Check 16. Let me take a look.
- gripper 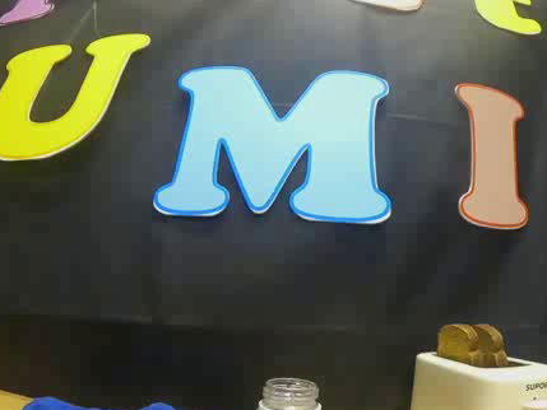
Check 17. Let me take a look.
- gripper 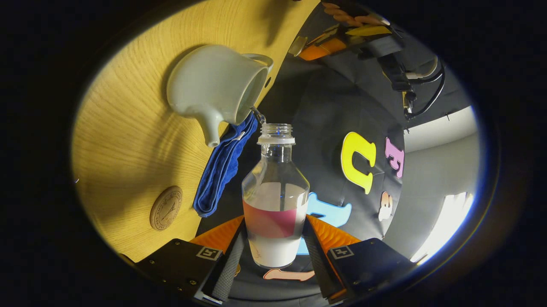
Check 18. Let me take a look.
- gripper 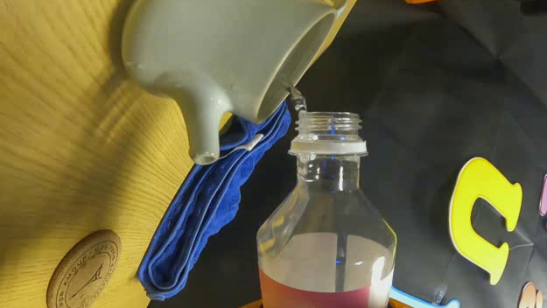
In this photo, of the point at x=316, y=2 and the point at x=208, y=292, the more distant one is the point at x=208, y=292.
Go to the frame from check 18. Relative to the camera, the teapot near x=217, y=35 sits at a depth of 7.3 cm.
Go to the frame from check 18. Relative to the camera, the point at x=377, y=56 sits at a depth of 70.6 cm.
